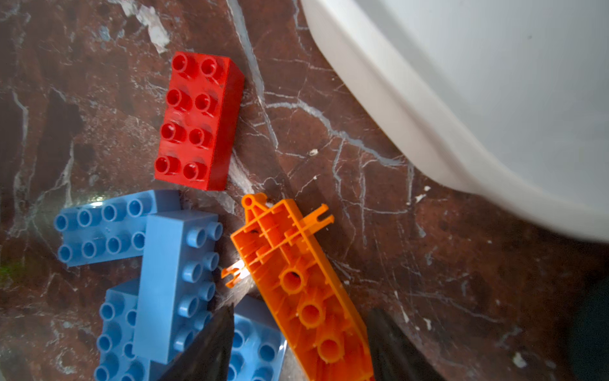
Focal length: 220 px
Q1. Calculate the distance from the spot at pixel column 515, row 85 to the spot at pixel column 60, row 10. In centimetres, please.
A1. ~27.8 cm

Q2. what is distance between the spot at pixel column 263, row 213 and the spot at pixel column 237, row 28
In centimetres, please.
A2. ~10.5 cm

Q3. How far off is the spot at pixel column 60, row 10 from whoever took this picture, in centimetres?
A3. ~14.5 cm

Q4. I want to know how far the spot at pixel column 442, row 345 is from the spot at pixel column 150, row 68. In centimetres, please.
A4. ~22.3 cm

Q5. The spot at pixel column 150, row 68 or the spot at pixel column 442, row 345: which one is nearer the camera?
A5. the spot at pixel column 442, row 345

